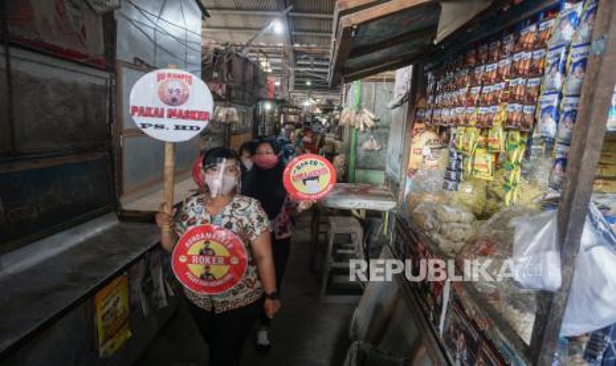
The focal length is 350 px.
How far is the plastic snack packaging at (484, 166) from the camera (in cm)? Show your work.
Endpoints: (483, 148), (483, 179)
True size ≈ 24.9 cm
Apparent size = 179 - 148 = 31 px
Depth = focal length * true size / apparent size = 350 * 24.9 / 31 = 281.1 cm
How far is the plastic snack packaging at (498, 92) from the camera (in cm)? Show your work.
Endpoints: (500, 82), (496, 105)
True size ≈ 16.3 cm
Apparent size = sqrt((500 - 496)^2 + (105 - 82)^2) = 23 px
Depth = focal length * true size / apparent size = 350 * 16.3 / 23 = 248.0 cm
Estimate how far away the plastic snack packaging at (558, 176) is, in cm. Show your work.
Endpoints: (561, 157), (554, 189)
True size ≈ 13.1 cm
Apparent size = sqrt((561 - 554)^2 + (189 - 157)^2) = 33 px
Depth = focal length * true size / apparent size = 350 * 13.1 / 33 = 138.9 cm
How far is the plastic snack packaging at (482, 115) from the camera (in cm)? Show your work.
Endpoints: (484, 107), (482, 127)
True size ≈ 15.3 cm
Apparent size = sqrt((484 - 482)^2 + (127 - 107)^2) = 20 px
Depth = focal length * true size / apparent size = 350 * 15.3 / 20 = 267.8 cm
